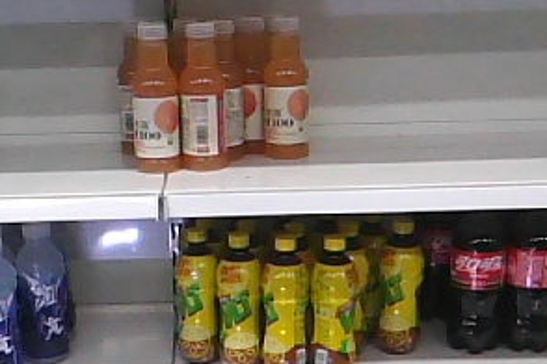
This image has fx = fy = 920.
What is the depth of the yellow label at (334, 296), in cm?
130.3
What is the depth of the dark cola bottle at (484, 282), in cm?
129.2
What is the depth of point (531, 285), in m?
1.328
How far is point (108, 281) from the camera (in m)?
1.584
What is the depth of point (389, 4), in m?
1.409
